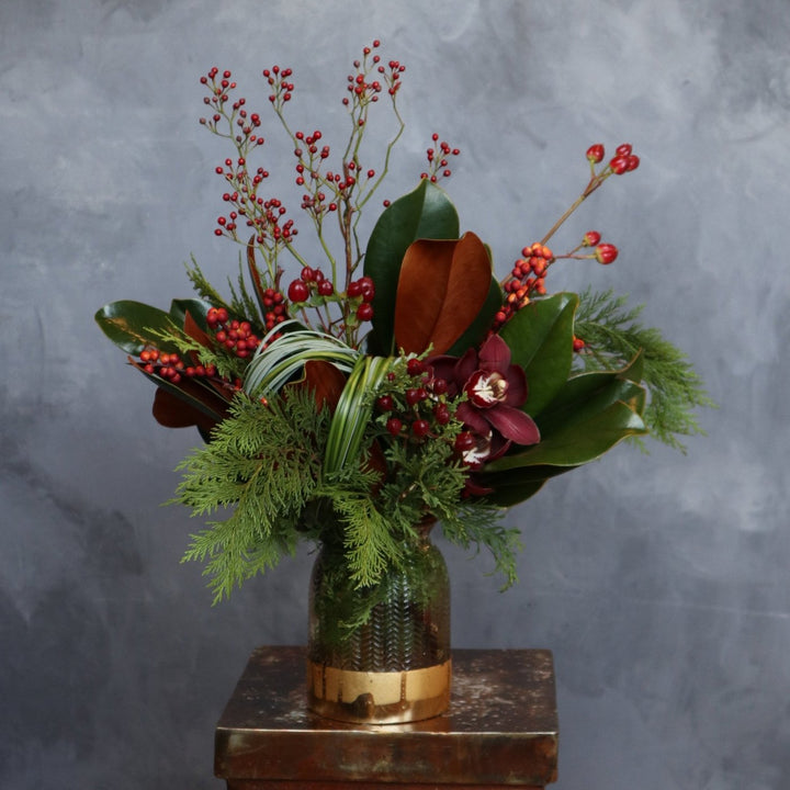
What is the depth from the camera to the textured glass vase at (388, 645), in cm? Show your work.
Edges: (427, 541), (426, 720)
True size parallel to the image plane: about 14.8 cm
Size in pixels = sqrt((427 - 426)^2 + (720 - 541)^2) = 179 px
Focal length: about 2120 px
Depth = focal length * true size / size in pixels = 2120 * 14.8 / 179 = 175.3 cm
